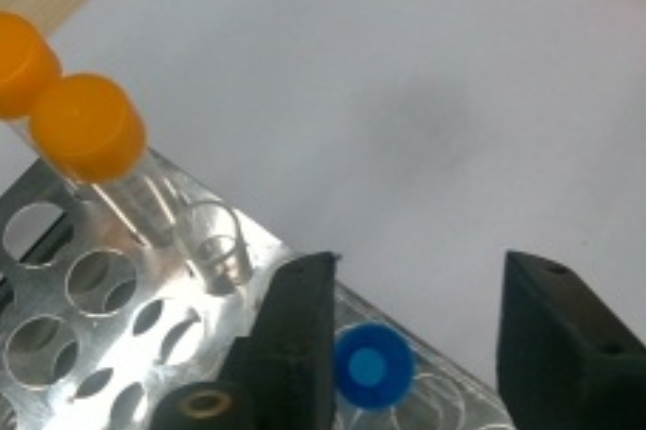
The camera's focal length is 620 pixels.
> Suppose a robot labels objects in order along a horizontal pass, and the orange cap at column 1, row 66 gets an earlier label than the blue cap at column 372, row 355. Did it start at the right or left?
left
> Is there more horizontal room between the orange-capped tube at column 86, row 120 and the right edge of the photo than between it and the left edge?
yes
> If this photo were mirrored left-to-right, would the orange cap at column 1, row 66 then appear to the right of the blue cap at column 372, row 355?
yes
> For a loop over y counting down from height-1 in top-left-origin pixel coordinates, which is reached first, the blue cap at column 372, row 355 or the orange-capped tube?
the blue cap
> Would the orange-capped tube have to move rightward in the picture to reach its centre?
yes
